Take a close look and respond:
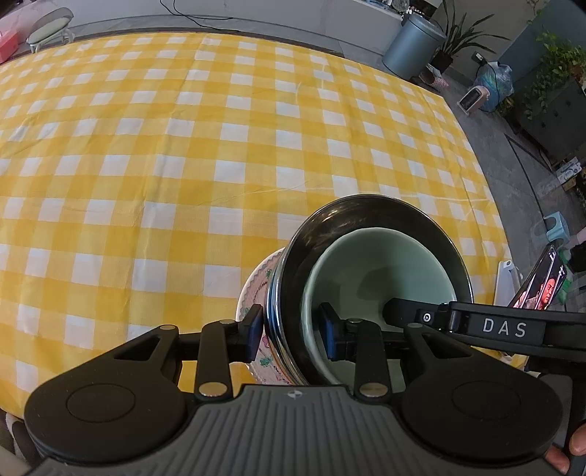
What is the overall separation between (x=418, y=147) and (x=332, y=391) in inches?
16.45

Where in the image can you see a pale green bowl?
(380,267)

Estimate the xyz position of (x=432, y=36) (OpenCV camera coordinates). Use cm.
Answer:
(75.5, -110.2, 104.0)

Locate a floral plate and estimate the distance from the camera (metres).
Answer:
(255, 289), 0.216 metres

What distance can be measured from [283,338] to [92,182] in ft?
0.81

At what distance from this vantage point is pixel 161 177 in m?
0.24

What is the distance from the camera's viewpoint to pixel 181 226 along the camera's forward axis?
23.0 cm

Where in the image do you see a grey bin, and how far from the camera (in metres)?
(413, 44), 1.135 metres

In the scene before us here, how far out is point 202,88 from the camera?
306 millimetres

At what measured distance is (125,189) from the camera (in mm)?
226

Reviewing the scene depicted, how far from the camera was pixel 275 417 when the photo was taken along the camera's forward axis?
51mm

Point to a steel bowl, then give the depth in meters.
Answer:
(340, 219), 0.141 meters

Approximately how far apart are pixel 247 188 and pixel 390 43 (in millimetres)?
1690

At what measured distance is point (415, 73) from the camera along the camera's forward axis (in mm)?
1316

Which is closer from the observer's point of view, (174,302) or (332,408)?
(332,408)

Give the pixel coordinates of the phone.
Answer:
(541, 286)

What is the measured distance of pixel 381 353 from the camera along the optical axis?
77mm

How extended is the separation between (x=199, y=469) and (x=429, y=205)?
0.37m

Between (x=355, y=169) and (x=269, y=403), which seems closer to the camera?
(x=269, y=403)

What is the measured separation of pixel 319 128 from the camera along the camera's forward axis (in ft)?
1.08

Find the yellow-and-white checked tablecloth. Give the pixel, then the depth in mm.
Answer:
(182, 146), 263 mm

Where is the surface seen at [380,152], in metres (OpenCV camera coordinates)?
(0.119, -0.117, 0.347)

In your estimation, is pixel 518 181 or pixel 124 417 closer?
pixel 124 417
